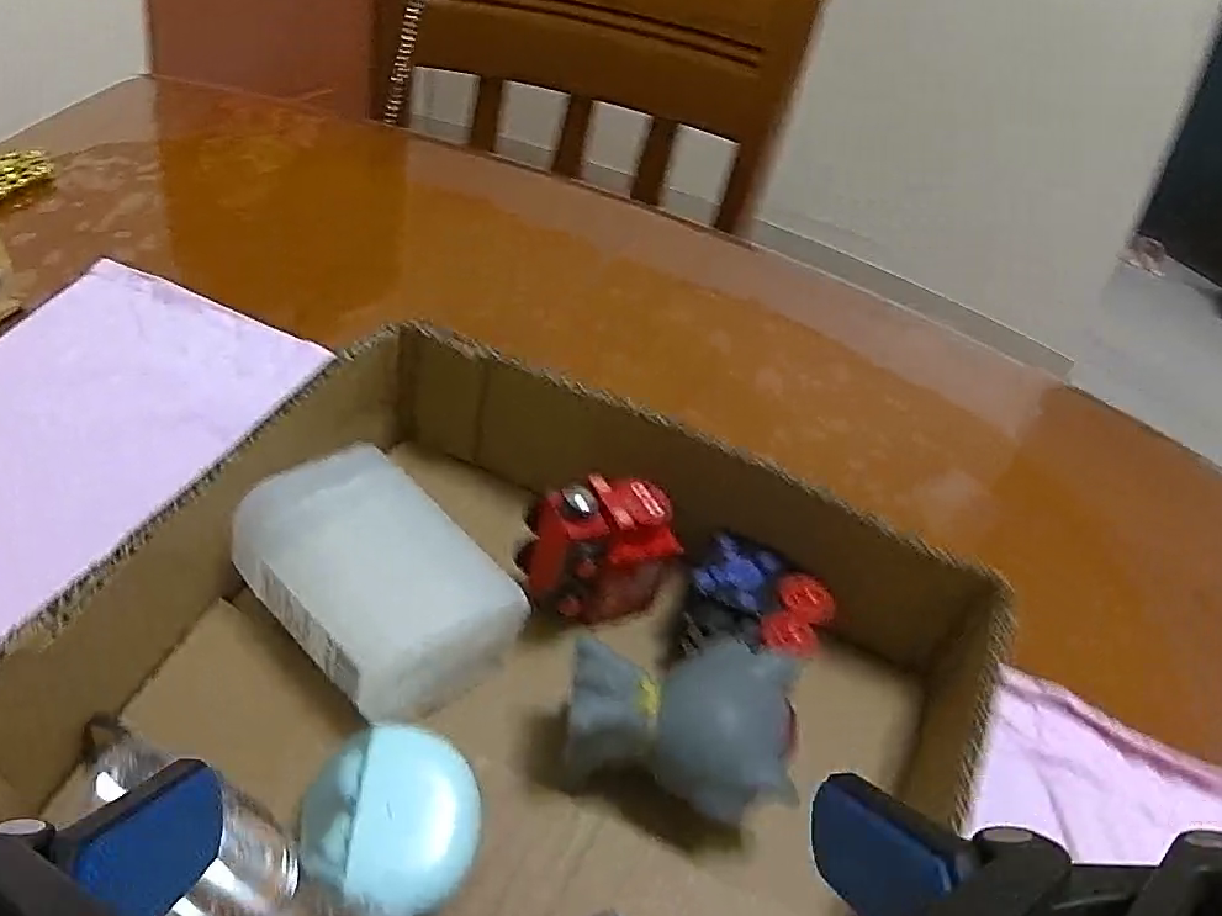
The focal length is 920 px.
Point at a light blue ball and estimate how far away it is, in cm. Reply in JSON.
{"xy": [390, 821], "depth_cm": 24.7}
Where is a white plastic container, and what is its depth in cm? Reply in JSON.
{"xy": [390, 598], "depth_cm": 27.3}
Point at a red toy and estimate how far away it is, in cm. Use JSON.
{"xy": [602, 536], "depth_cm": 29.9}
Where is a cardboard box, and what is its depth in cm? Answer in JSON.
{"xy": [164, 642], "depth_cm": 29.1}
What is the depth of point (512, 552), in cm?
35.1
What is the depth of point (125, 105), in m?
0.63
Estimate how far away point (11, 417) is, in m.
0.39
